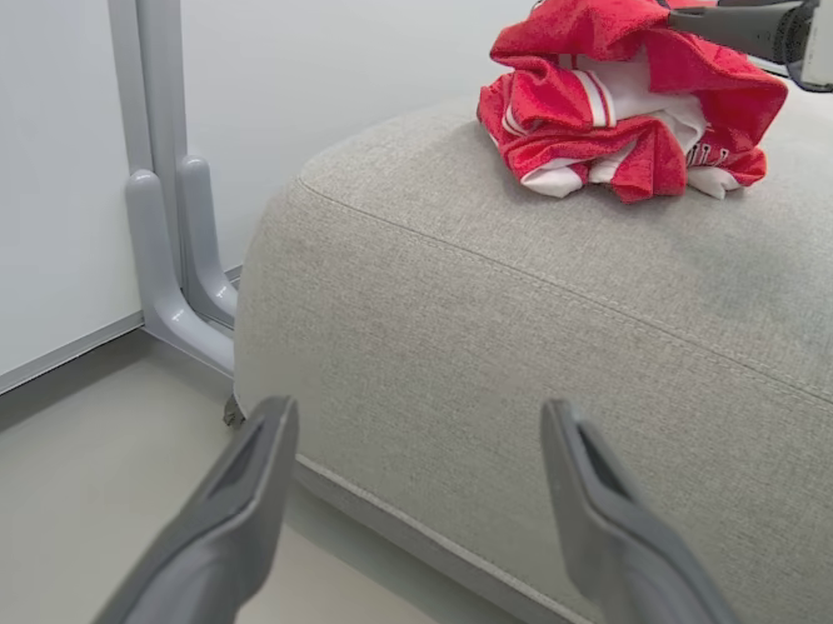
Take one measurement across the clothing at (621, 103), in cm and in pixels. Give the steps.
Real size: about 17.6 cm
Endpoints: (530, 12), (716, 198)
Size in pixels = sqrt((716 - 530)^2 + (198 - 12)^2) = 263 px
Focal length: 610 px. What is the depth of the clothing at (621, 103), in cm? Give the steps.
Distance = focal length * real size / size in pixels = 610 * 17.6 / 263 = 40.8 cm
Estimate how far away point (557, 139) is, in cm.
38.5
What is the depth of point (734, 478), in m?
0.328
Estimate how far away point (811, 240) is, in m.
0.391
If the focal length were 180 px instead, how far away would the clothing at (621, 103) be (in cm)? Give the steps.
Distance = focal length * real size / size in pixels = 180 * 17.6 / 263 = 12.0 cm
